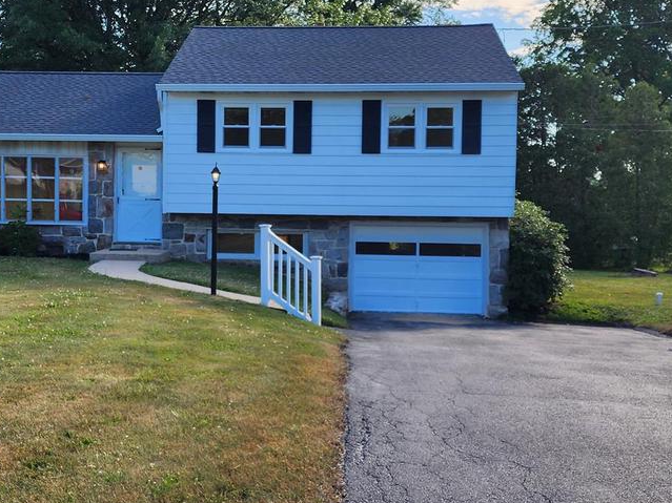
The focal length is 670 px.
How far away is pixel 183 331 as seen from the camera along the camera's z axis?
8686 millimetres

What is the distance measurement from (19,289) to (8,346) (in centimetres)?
463

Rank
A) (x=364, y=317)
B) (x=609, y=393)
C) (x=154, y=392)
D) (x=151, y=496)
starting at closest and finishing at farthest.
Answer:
1. (x=151, y=496)
2. (x=154, y=392)
3. (x=609, y=393)
4. (x=364, y=317)

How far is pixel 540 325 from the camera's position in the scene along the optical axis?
14.8 m

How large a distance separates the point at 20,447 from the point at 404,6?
116 feet

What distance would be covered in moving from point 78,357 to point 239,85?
10353mm

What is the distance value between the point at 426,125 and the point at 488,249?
3.31 meters

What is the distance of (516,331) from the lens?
44.4 feet

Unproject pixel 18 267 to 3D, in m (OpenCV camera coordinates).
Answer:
(-7.13, 0.35, 14.15)

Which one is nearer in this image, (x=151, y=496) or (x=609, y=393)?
(x=151, y=496)

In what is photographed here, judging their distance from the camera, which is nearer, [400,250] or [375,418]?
[375,418]

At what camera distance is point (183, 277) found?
1382cm

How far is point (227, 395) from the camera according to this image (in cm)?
610

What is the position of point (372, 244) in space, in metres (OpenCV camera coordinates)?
(0.80, -0.19, 16.56)

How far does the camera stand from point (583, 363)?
9.95m

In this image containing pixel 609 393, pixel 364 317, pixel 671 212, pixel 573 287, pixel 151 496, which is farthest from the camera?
pixel 671 212

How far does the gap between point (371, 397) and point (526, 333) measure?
21.8 feet

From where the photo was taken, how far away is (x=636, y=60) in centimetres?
3753

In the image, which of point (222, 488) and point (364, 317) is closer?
point (222, 488)

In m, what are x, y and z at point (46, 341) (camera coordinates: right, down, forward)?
(-3.37, 1.05, 7.39)

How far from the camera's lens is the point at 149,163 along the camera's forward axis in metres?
17.6

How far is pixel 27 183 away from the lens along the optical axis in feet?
56.8

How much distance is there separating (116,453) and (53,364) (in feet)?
8.09
